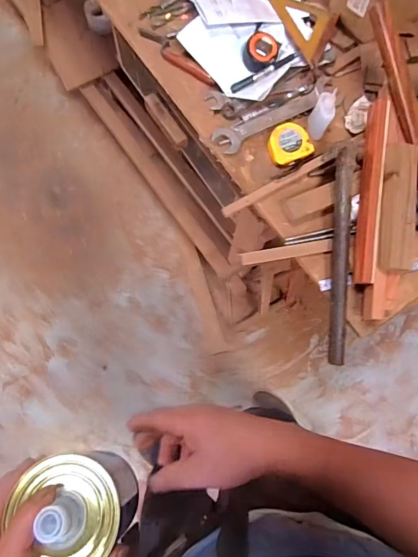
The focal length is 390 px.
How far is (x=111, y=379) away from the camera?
50.91 inches

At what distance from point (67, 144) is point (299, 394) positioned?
1.198 metres

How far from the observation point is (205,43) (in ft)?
2.246

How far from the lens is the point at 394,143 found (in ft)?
2.056

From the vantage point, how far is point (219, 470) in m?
0.345

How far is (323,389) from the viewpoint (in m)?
1.287

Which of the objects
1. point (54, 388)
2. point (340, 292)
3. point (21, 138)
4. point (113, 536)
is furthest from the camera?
point (21, 138)

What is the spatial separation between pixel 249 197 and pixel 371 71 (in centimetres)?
33.2

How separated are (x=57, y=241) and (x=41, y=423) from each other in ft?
1.987

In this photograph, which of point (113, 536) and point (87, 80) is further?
point (87, 80)

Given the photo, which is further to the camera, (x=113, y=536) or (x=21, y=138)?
(x=21, y=138)

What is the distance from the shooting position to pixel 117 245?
135.4cm

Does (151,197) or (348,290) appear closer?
(348,290)

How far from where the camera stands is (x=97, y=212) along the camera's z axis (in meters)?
1.356

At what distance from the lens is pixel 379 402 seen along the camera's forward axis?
1300mm

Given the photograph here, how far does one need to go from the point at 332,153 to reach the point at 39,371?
44.02 inches

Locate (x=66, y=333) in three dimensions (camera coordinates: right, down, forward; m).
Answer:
(-0.489, 0.191, 1.305)

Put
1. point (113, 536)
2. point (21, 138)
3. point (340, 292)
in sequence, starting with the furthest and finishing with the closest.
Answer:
point (21, 138), point (340, 292), point (113, 536)

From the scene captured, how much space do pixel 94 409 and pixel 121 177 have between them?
2.602 feet

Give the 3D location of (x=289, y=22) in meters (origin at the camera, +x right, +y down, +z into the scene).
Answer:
(0.146, -0.469, 0.715)

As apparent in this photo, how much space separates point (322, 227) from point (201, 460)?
459mm

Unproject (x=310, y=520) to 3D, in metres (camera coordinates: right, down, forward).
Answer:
(0.103, 0.248, 0.402)

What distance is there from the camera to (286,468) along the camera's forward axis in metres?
0.339
